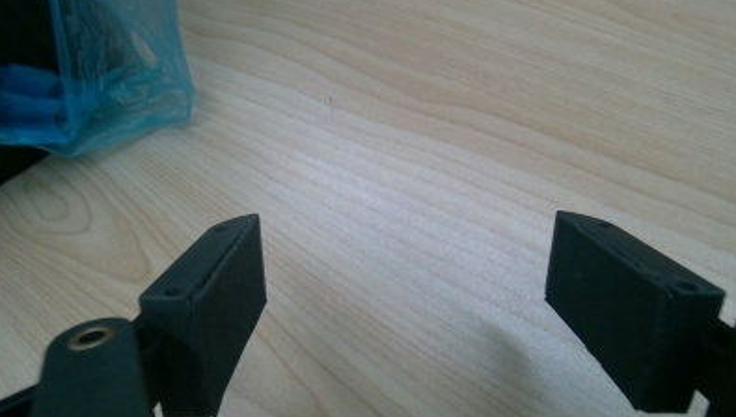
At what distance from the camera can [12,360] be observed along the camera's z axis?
0.13 metres

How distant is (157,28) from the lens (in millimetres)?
170

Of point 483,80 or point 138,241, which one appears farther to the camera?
point 483,80

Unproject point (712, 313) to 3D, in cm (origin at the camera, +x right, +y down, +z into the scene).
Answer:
(5.4, 1.7, 6.2)

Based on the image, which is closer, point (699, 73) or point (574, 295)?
point (574, 295)

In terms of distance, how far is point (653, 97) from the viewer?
16.5cm

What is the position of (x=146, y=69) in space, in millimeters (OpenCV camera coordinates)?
(-96, -60, 175)

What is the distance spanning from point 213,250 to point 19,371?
99mm

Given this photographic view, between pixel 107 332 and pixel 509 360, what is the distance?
98 millimetres

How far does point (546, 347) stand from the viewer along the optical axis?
0.11m

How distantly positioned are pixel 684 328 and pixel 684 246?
82mm

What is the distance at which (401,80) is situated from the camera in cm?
18.5

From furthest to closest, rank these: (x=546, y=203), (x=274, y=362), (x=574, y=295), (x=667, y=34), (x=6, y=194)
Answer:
1. (x=667, y=34)
2. (x=6, y=194)
3. (x=546, y=203)
4. (x=274, y=362)
5. (x=574, y=295)

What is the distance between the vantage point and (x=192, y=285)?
0.07 meters

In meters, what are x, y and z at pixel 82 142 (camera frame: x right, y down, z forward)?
(-0.122, -0.028, 0.173)

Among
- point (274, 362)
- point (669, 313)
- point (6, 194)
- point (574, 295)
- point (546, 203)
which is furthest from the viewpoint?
point (6, 194)

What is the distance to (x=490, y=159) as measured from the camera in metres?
0.15

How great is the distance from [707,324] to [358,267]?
9.1 cm

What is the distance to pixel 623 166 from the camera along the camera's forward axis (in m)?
0.15

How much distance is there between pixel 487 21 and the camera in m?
0.21

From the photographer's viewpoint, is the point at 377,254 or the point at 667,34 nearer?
the point at 377,254

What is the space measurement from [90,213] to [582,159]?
0.19m

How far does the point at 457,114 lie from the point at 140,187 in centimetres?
13.2
